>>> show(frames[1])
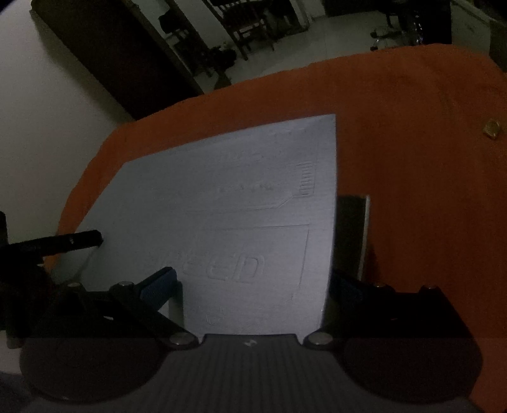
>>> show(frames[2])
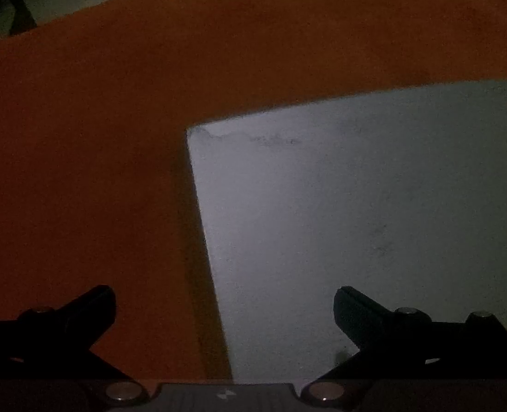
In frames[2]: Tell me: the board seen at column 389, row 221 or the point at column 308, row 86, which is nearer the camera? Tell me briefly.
That's the board seen at column 389, row 221.
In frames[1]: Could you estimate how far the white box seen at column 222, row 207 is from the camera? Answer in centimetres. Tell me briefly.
Roughly 15.7 cm from the viewpoint.
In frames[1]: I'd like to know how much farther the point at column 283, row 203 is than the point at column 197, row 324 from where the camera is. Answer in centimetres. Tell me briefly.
2.4 cm, approximately.
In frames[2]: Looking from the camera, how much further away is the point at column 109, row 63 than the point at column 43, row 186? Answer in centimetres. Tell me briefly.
7.3 cm farther.
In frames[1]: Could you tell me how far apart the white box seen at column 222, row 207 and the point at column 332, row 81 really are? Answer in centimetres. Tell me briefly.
Straight line: 57.4 cm.
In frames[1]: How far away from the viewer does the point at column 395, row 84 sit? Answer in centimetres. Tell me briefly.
The depth is 44.0 cm.
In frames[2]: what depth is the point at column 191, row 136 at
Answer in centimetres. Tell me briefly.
Close to 29.5 cm.
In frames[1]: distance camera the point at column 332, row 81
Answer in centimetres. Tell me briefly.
The camera is 54.2 cm from the point at column 332, row 81.
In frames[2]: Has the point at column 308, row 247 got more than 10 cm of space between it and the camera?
yes
